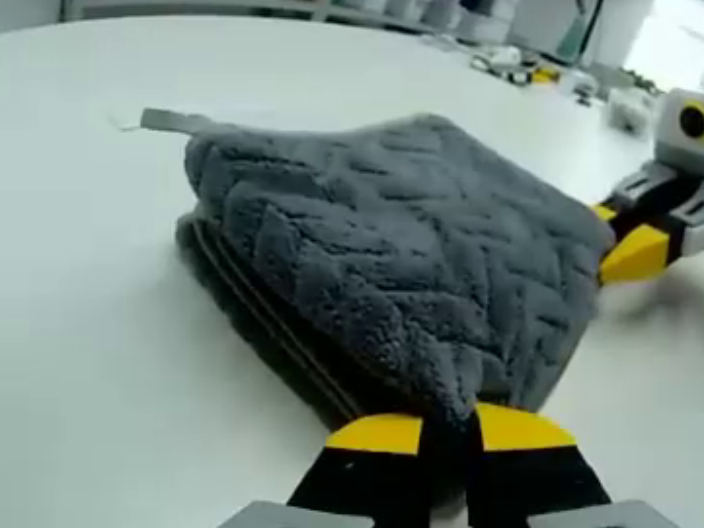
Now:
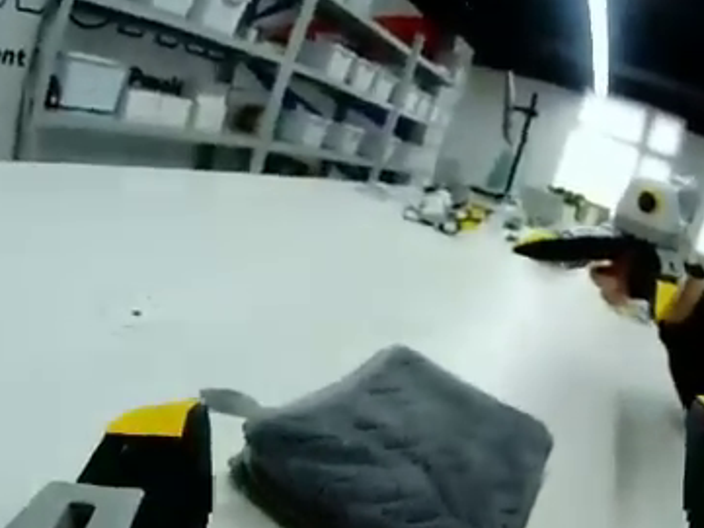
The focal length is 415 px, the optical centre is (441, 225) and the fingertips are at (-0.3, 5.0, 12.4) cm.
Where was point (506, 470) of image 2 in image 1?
[553, 260]
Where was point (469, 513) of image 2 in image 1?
[489, 302]
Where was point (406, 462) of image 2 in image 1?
[408, 217]
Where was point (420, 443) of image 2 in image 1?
[435, 199]
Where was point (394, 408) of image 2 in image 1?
[411, 163]
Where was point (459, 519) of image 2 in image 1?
[472, 303]
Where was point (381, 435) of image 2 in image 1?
[381, 182]
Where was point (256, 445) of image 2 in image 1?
[197, 177]
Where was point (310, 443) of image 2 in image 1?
[266, 165]
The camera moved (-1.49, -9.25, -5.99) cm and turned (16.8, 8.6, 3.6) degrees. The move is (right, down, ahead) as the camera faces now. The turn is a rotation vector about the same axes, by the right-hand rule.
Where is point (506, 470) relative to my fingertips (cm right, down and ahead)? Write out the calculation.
Same point in image 1: (553, 260)
Lens distortion: too large to triangulate
Depth ≈ 23.1 cm
Right of the camera ≈ 4.1 cm
Down from the camera ≈ 15.7 cm
From the fingertips = (right, down, depth) - fingertips = (4.1, 15.7, 23.1) - (-0.3, 5.0, 12.4) = (4.4, 10.7, 10.7) cm
If I closed now, would that point be between the fingertips? no
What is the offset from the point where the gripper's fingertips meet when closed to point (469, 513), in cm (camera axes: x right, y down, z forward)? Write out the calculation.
Same point in image 1: (489, 302)
Lens distortion: too large to triangulate
Depth ≈ 18.2 cm
Right of the camera ≈ 1.5 cm
Down from the camera ≈ 15.3 cm
From the fingertips = (right, down, depth) - fingertips = (1.5, 15.3, 18.2) - (-0.3, 5.0, 12.4) = (1.8, 10.3, 5.8) cm
If I closed now, would that point be between the fingertips? no
